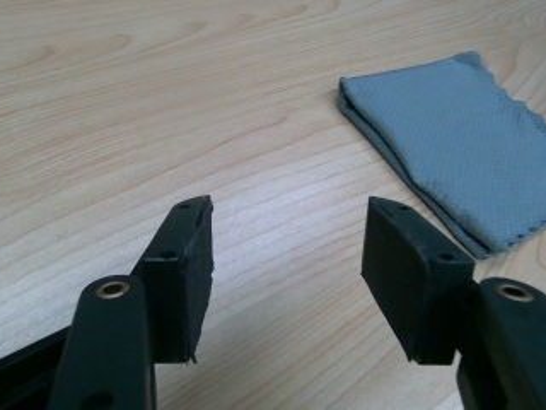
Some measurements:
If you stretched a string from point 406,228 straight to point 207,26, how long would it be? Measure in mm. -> 206 mm
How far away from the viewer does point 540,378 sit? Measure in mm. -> 50 mm
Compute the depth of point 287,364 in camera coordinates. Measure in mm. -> 127 mm
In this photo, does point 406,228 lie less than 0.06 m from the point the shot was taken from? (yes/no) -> no
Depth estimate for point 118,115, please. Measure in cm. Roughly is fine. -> 18 cm
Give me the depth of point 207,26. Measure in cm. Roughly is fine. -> 23 cm
